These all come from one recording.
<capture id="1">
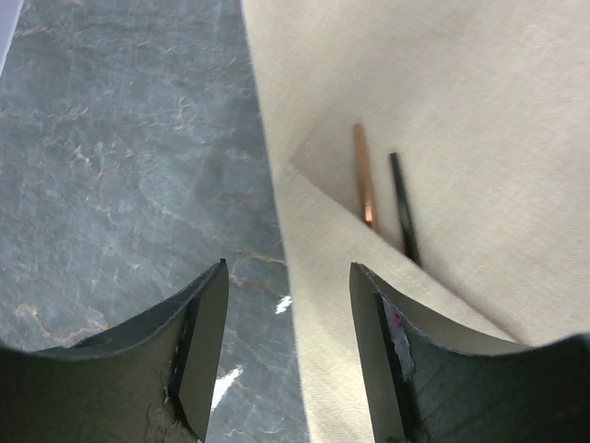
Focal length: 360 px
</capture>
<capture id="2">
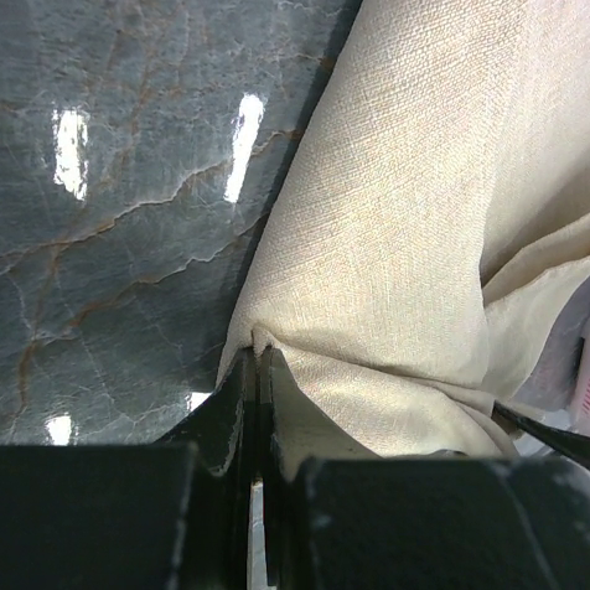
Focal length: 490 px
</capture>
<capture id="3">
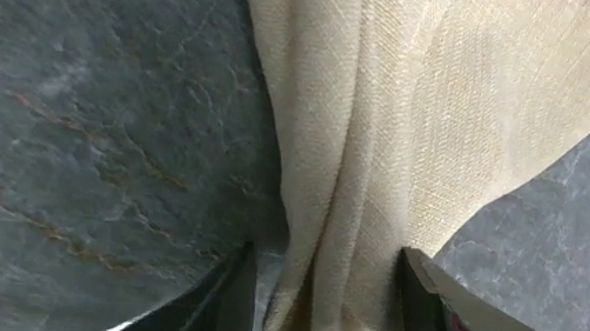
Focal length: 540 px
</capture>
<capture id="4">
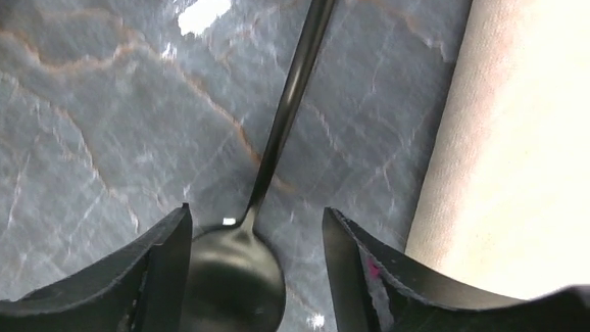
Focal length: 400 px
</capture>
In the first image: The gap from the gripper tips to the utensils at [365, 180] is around 79 millimeters.
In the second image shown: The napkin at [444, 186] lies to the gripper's right.
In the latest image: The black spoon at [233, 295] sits 156 millimeters from the camera.
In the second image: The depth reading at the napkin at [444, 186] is 158 millimeters.
